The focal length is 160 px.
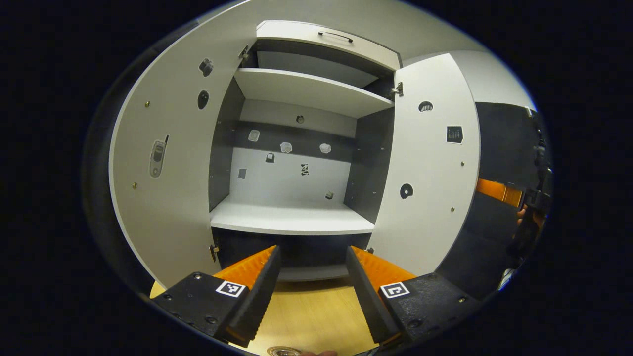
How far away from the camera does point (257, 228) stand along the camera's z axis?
1.048ft

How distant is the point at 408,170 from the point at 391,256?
24.6 cm

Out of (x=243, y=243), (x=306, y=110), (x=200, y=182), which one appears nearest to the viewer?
(x=200, y=182)

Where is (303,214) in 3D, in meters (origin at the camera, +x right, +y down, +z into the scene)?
(-0.037, 0.115, 0.463)

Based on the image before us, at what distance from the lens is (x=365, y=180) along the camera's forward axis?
526mm

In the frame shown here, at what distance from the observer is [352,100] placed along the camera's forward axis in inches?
17.16

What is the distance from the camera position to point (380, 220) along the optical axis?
40.6cm

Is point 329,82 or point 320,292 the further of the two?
point 320,292

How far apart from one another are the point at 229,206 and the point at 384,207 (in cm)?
44.4

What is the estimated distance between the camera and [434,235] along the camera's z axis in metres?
0.232

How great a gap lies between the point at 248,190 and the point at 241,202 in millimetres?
114

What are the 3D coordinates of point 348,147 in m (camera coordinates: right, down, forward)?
(0.134, -0.159, 0.635)

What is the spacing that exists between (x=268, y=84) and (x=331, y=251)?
66.8cm

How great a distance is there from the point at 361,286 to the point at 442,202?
0.266m

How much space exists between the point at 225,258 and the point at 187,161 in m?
0.353

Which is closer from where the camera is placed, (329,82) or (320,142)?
(329,82)

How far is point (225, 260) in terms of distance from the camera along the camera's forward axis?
35.3 cm

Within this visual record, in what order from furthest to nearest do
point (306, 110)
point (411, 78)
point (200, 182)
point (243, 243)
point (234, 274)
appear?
1. point (306, 110)
2. point (243, 243)
3. point (411, 78)
4. point (200, 182)
5. point (234, 274)

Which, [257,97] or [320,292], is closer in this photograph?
[320,292]

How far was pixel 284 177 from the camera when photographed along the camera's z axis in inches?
23.56

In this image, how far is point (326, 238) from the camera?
24.41 inches

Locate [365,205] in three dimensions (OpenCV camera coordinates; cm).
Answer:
(16.3, 9.4, 49.6)

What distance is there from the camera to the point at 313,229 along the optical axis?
1.188 ft
